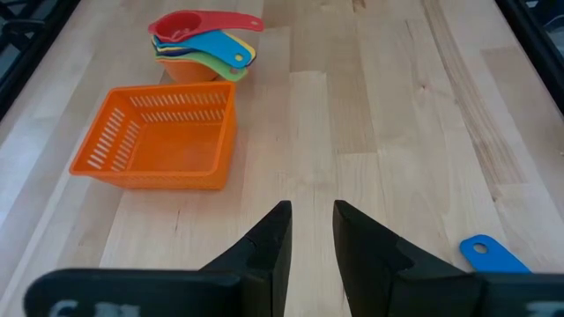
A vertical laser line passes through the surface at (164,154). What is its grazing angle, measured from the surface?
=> 90 degrees
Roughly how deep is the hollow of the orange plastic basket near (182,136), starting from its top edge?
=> 6 cm
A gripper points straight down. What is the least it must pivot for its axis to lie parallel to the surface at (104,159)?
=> 9 degrees
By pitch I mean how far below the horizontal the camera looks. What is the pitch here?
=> 58 degrees
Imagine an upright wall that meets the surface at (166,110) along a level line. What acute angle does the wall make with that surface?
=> 10 degrees
